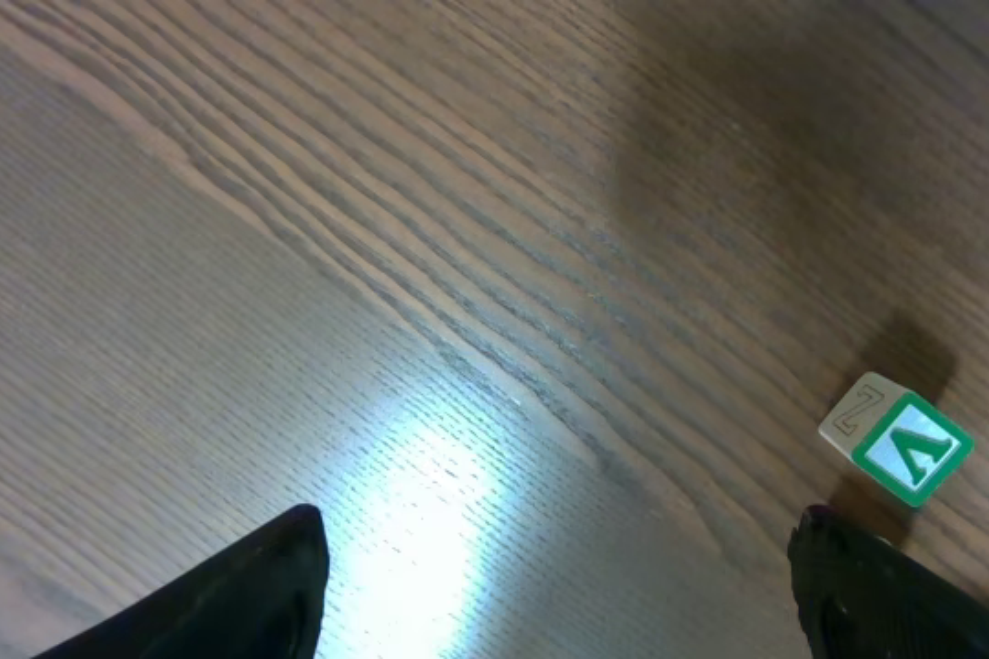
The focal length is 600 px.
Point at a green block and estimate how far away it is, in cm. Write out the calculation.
Position in the image: (912, 449)
Endpoints: (882, 486), (942, 414)
Size in pixels = √((942 - 882)² + (486 - 414)²) = 94 px
True size ≈ 3.1 cm
Depth = focal length · true size / size in pixels = 600 · 3.1 / 94 = 19.8 cm
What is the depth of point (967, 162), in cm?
21.0
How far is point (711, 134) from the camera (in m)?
0.215
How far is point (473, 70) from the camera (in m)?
0.219
